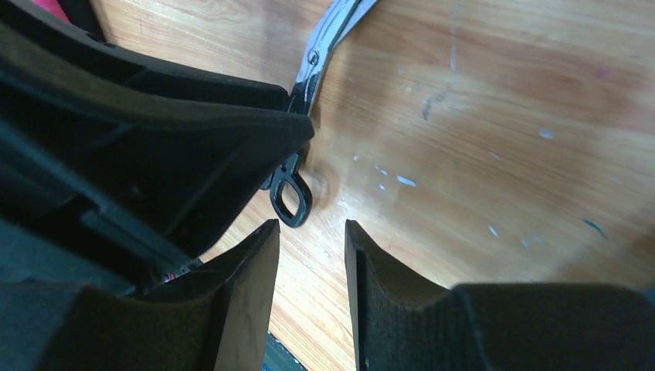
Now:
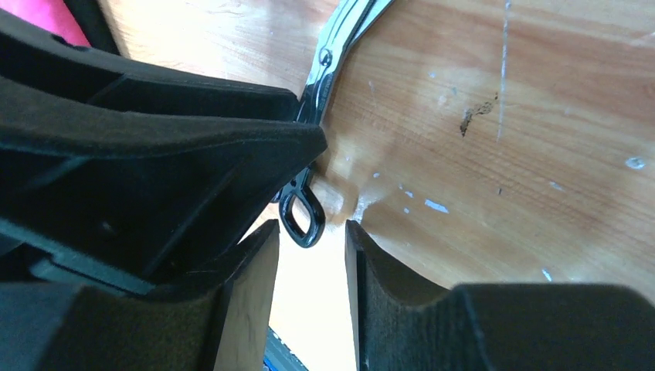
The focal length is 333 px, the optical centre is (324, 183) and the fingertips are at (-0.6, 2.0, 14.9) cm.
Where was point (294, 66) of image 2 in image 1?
[285, 66]
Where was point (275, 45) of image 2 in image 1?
[268, 48]
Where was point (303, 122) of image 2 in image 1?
[294, 113]
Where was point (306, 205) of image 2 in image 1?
[296, 189]
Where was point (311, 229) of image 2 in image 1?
[299, 211]
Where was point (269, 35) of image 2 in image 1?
[262, 39]
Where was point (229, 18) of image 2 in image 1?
[227, 24]
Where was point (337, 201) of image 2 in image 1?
[322, 184]
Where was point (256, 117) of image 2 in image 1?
[256, 106]
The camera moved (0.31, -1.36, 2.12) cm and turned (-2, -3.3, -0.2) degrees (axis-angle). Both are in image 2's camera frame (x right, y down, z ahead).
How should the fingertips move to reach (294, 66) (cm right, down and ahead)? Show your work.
In image 1: (285, 66)
Lens distortion: small
Corrected for the turn = (285, 66) rotated by (2, 3.3, 0.2) degrees = (304, 53)
Shift in y = 53 - 66 = -13 px
Pixels from centre = 53 - 183 = -130 px
Depth = (focal length * move down - pixels from centre * move ahead) / shift = (333 * (-1.36) - (-130) * 2.12) / (-13) = (-452.88 - (-275.6)) / (-13) = -177.28 / (-13) = 13.6 cm
Right of the camera = (x - centre x) * depth / focal length = (294 - 324) * 13.6 / 333 = -1.2 cm
Down from the camera = (y - centre y) * depth / focal length = (66 - 183) * 13.6 / 333 = -4.8 cm
From the fingertips = (right, down, depth) - fingertips = (-1.2, -4.8, 13.6) - (-0.6, 2.0, 14.9) = (-0.6, -6.8, -1.3) cm
Between the fingers? no
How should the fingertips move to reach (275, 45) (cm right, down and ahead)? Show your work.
In image 1: (268, 48)
Lens distortion: small
Corrected for the turn = (268, 48) rotated by (2, 3.3, 0.2) degrees = (287, 35)
Shift in x = 287 - 275 = 12 px
Pixels from centre = 287 - 324 = -37 px
Depth = (focal length * move right - pixels from centre * move ahead) / shift = (333 * 0.31 - (-37) * 2.12) / 12 = (103.23 - (-78.44)) / 12 = 181.67 / 12 = 15.1 cm
Right of the camera = (x - centre x) * depth / focal length = (275 - 324) * 15.1 / 333 = -2.2 cm
Down from the camera = (y - centre y) * depth / focal length = (45 - 183) * 15.1 / 333 = -6.3 cm
From the fingertips = (right, down, depth) - fingertips = (-2.2, -6.3, 15.1) - (-0.6, 2.0, 14.9) = (-1.6, -8.3, 0.2) cm
Between the fingers? no
